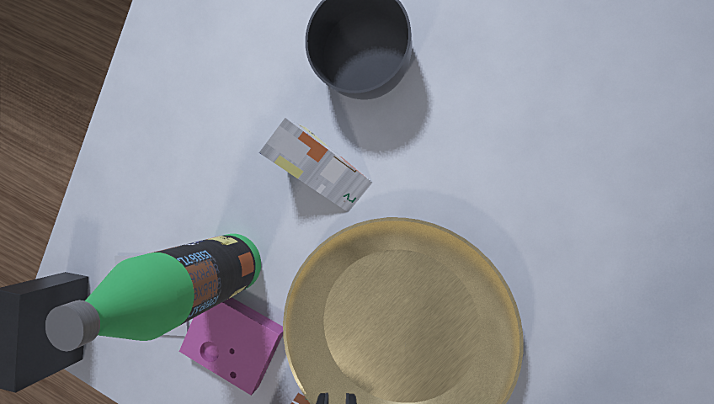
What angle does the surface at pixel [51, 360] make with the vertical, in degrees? Around 0°
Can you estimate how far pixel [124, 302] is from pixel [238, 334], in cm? Around 19 cm
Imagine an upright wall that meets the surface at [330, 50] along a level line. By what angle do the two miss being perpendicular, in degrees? Around 0°
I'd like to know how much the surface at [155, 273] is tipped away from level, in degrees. Around 64°
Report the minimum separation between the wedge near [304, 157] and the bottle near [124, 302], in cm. Around 10 cm
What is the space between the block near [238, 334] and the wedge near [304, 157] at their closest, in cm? Around 16 cm
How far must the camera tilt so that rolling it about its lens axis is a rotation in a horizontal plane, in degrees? Around 12°
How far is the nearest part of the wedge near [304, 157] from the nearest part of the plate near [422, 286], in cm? Around 3 cm
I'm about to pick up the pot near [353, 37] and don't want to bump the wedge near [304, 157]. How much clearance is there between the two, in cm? Around 5 cm
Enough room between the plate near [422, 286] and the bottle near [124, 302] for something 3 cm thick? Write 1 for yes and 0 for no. 1
